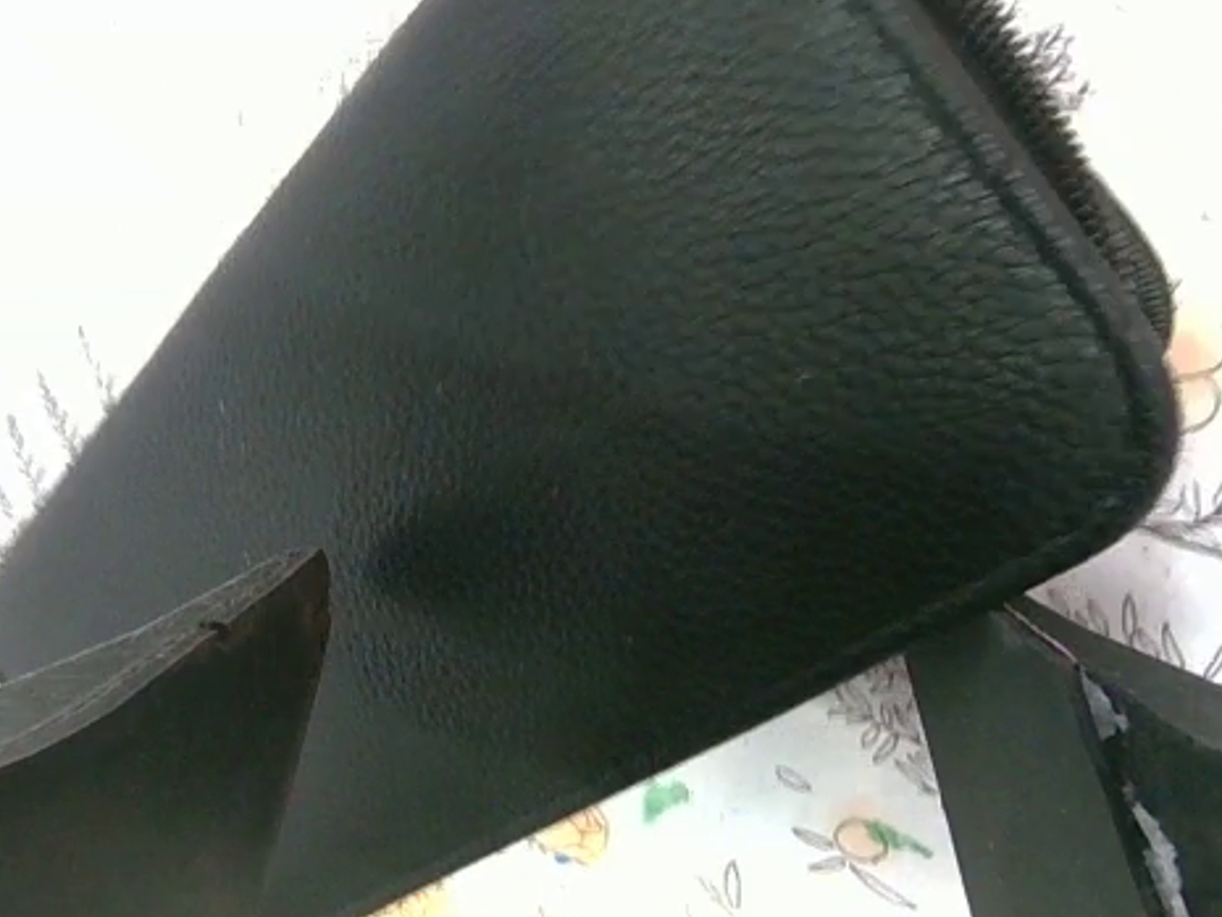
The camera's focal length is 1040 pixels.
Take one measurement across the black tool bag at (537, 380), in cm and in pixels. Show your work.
Actual span ≈ 10.3 cm
Edge pixels: (324, 128), (805, 696)
Span in the image = sqrt((805 - 324)^2 + (696 - 128)^2) = 744 px
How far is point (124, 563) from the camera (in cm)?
19.1
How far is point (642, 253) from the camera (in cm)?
12.3
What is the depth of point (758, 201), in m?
0.115
